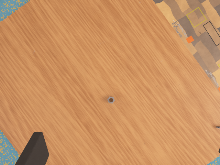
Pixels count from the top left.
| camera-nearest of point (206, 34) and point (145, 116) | Point (145, 116). |
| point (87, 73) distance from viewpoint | 32.1 cm. |
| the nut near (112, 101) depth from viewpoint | 31.5 cm. |
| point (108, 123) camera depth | 32.2 cm. |
